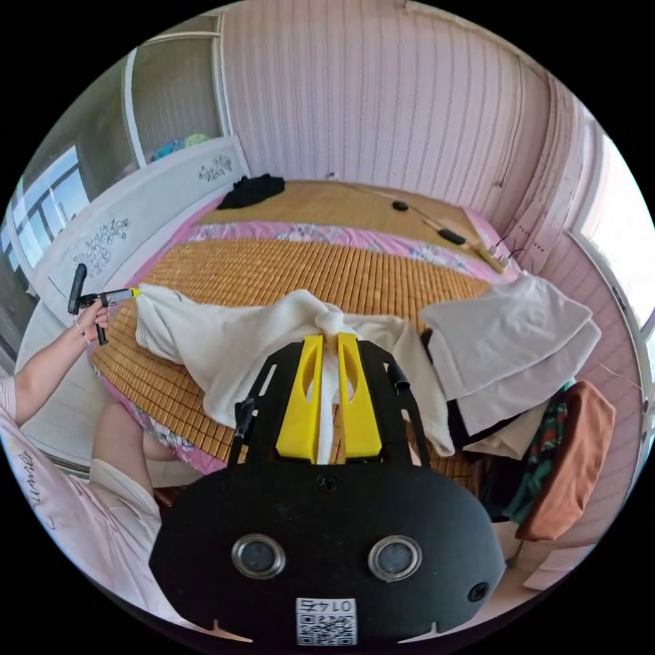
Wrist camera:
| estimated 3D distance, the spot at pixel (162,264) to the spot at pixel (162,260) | 0.056 metres |
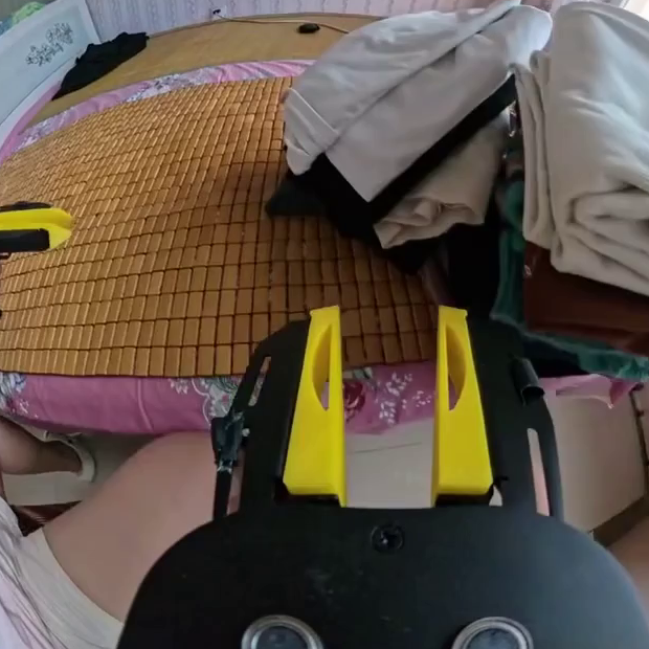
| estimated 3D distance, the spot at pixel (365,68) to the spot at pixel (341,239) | 0.240 metres |
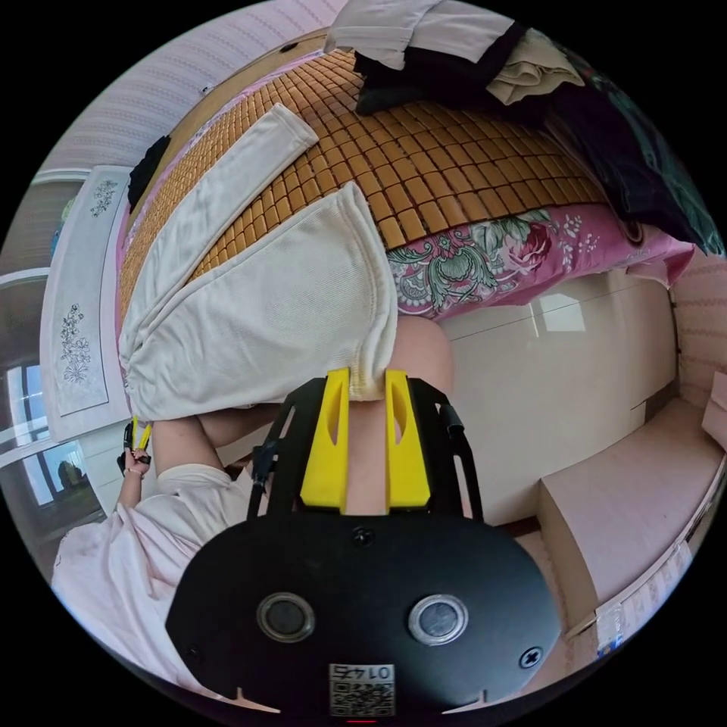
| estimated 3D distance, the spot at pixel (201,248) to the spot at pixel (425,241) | 0.390 metres |
